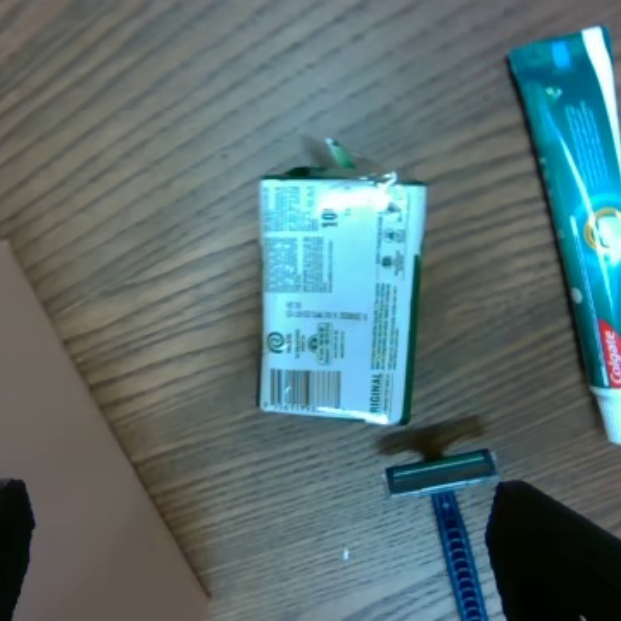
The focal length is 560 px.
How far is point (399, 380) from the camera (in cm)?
19.9
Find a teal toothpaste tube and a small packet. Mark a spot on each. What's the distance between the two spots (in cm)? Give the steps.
Teal toothpaste tube: at (563, 76), depth ≈ 19.2 cm
Small packet: at (342, 213), depth ≈ 19.0 cm
Difference across the image ≈ 9.1 cm
Depth difference = 19.2 - 19.0 = 0.2 cm
Distance = sqrt(difference across the image^2 + depth difference^2) = sqrt(9.1^2 + 0.2^2) = 9.1 cm
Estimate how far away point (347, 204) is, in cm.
19.0
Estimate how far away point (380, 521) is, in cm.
23.6
